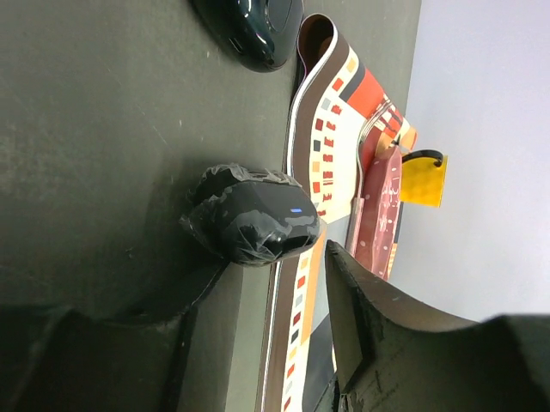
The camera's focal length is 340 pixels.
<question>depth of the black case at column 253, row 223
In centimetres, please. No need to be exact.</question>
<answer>11 cm</answer>
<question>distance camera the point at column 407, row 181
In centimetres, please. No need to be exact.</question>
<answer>55 cm</answer>
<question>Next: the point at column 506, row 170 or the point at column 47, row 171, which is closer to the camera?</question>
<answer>The point at column 47, row 171</answer>
